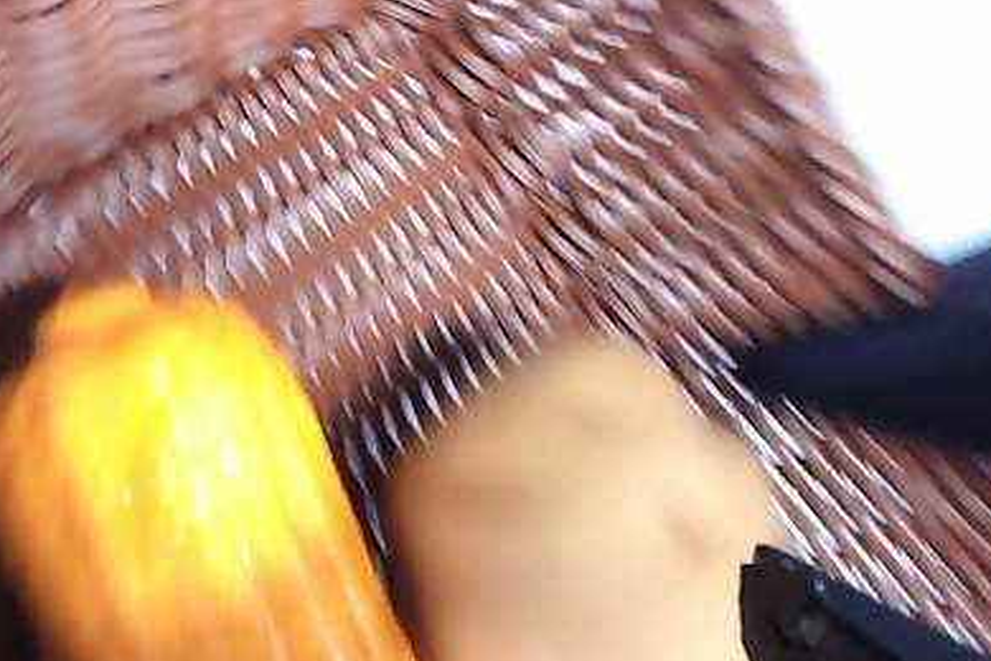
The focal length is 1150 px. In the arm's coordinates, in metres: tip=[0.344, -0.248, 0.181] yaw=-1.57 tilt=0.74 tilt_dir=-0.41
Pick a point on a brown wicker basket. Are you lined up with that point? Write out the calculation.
Brown wicker basket: pixel (384, 44)
Going straight down, the gripper lands at: (219, 635)
Error right in the image ≈ 0.034 m
Error up in the image ≈ 0.124 m
Image right, in the arm's axes = (cos(yaw), sin(yaw)) = (cos(-1.57), sin(-1.57)) = (0.001, -1.000)
Image up, in the arm's axes = (-sin(yaw), cos(yaw)) = (1.000, 0.001)
Move = error right × image right + error up × image up = 0.034 × (0.001, -1.000) + 0.124 × (1.000, 0.001) = (0.124, -0.034) m
Goal = tip + move = (0.344, -0.248) + (0.124, -0.034) = (0.468, -0.282) m
Distance to move = √(0.124² + (-0.034)²) = 0.129 m
Lined up (within 0.02 m)? 0.129 ≥ 0.02, so no
